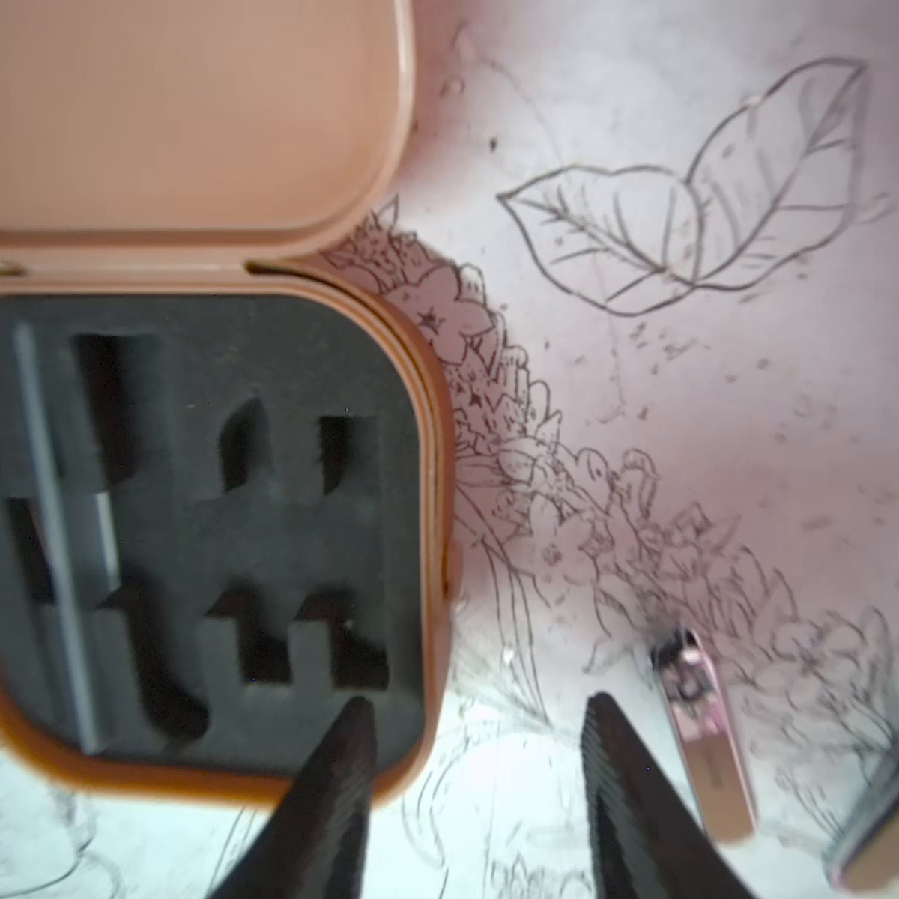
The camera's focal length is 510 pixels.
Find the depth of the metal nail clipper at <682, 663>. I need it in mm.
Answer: 103 millimetres
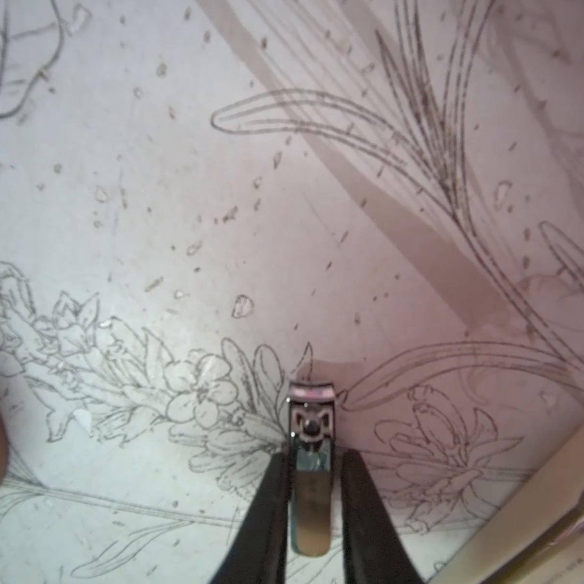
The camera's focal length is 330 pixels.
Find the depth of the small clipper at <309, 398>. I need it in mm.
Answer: 87 millimetres
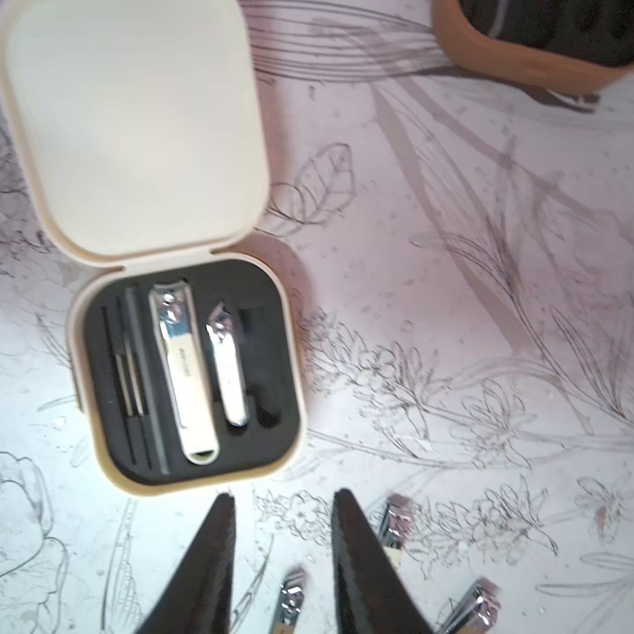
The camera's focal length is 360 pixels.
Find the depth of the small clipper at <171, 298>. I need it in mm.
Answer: 172 millimetres
